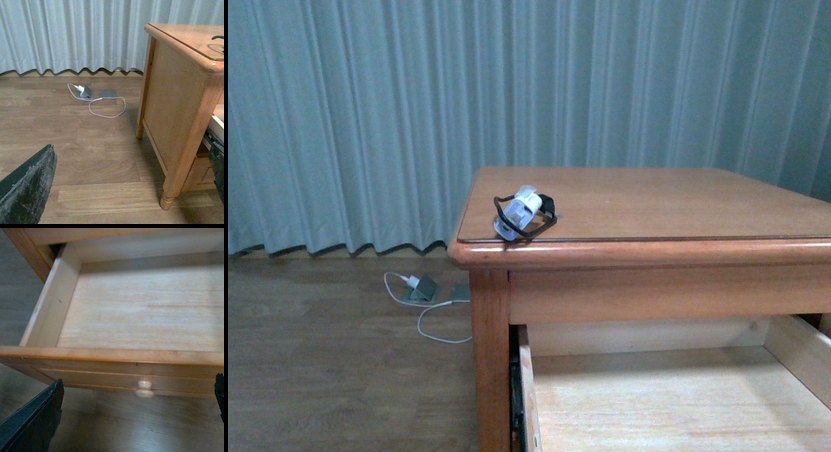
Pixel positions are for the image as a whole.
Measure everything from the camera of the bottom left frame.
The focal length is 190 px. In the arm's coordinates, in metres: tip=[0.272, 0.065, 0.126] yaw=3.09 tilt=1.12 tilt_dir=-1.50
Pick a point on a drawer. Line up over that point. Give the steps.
Drawer: at (125, 355)
Going straight down, the gripper lands at: (163, 446)
Offset right in the picture ~ -0.019 m
Offset up in the picture ~ 0.054 m
Picture right, in the arm's axes = (cos(yaw), sin(yaw)) = (cos(3.09), sin(3.09)) = (-0.999, 0.052)
Picture up, in the arm's axes = (-sin(yaw), cos(yaw)) = (-0.052, -0.999)
Move = offset right * picture right + offset up * picture up = -0.019 * (-0.999, 0.052) + 0.054 * (-0.052, -0.999) = (0.016, -0.055) m
New position = tip + move = (0.272, 0.065) + (0.016, -0.055) = (0.288, 0.010) m
Length of the move = sqrt(0.016**2 + (-0.055)**2) = 0.057 m
Lined up before moving (within 0.02 m)? 0.057 >= 0.02, so no
